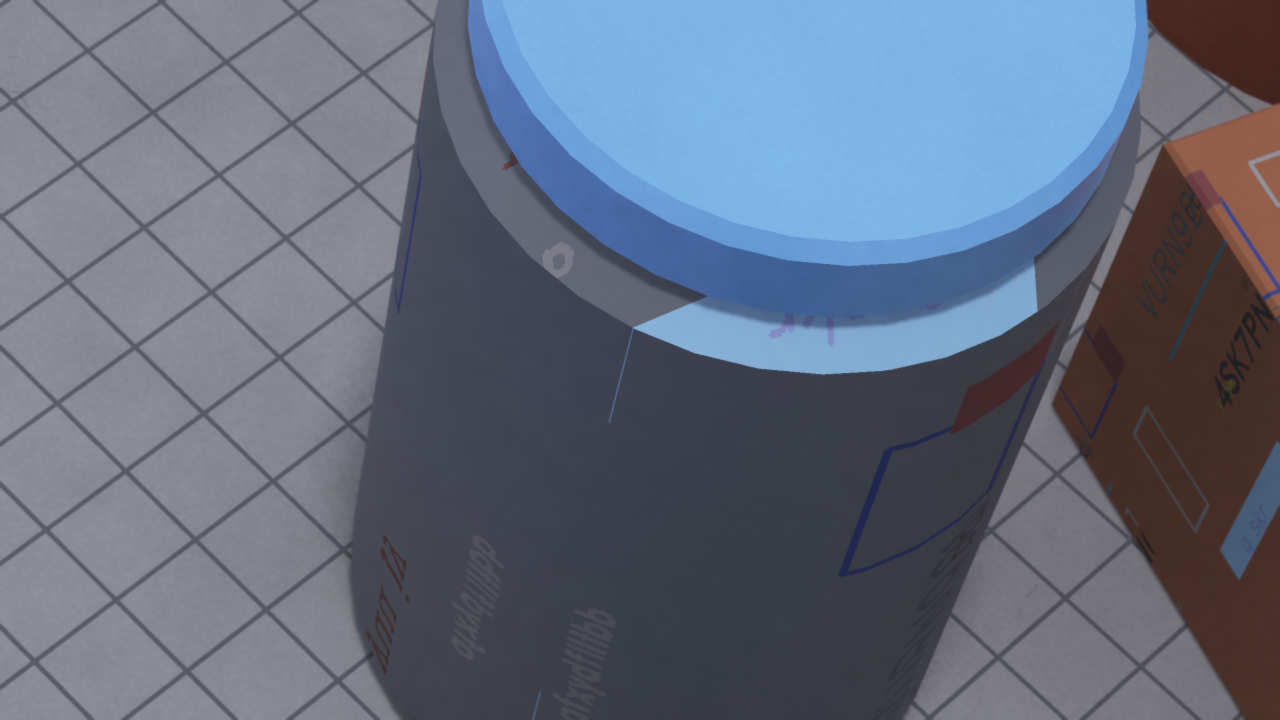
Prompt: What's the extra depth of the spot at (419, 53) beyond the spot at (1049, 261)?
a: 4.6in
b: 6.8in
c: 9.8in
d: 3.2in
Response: b

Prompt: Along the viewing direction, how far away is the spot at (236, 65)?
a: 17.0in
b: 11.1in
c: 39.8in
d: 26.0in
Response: d

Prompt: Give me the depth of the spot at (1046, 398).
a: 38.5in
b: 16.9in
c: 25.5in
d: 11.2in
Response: c

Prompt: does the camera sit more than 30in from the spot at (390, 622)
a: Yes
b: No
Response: b

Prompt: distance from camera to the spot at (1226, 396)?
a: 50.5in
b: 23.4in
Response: b

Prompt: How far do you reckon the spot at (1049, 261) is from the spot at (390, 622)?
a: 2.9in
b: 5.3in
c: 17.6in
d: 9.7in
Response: b

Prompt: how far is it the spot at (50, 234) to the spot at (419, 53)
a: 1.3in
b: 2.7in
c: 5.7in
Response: b

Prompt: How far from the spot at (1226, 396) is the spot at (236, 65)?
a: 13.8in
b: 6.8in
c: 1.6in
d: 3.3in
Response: b

